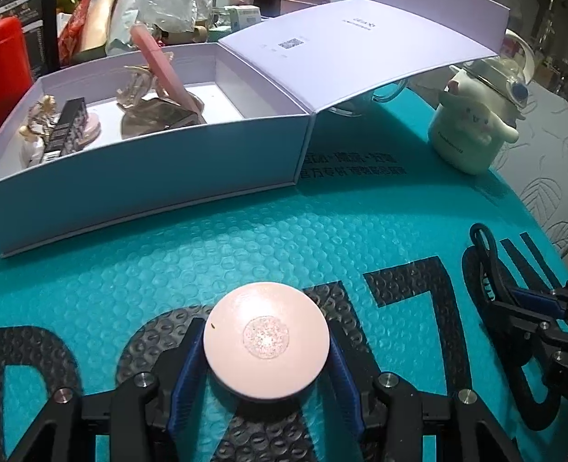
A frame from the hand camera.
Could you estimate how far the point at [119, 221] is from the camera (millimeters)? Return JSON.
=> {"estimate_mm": 154}
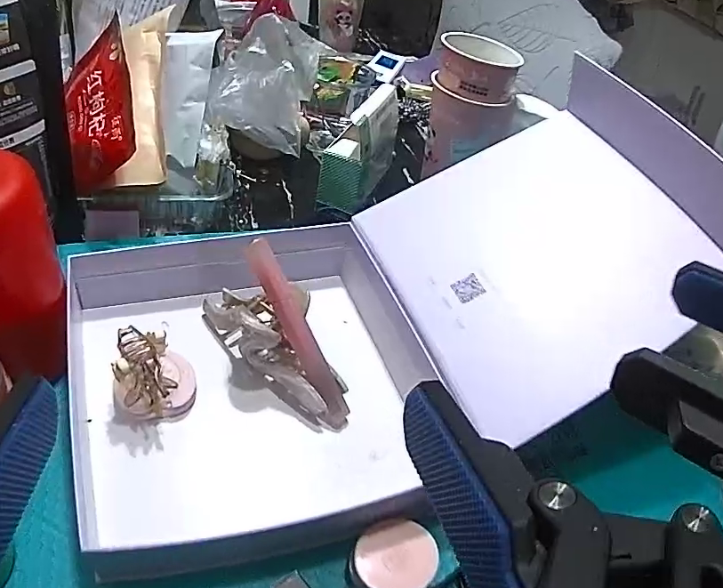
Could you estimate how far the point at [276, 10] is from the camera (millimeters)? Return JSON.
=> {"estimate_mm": 754}
